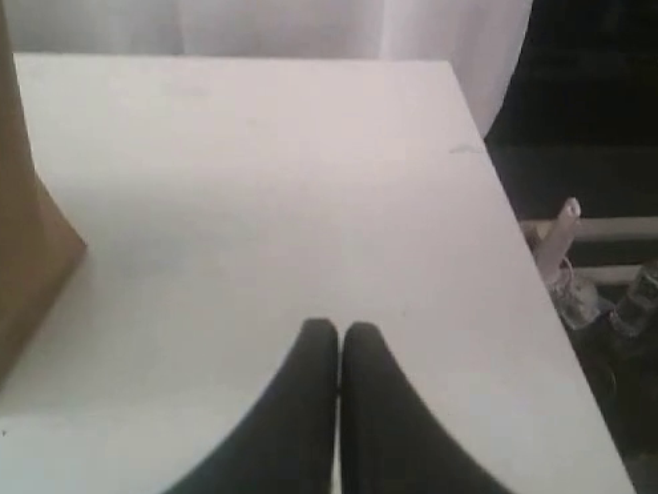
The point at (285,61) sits 75 cm from the camera.
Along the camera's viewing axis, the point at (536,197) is 170 cm out.
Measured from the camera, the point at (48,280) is 47 cm away.
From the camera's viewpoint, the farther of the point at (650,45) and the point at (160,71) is the point at (650,45).
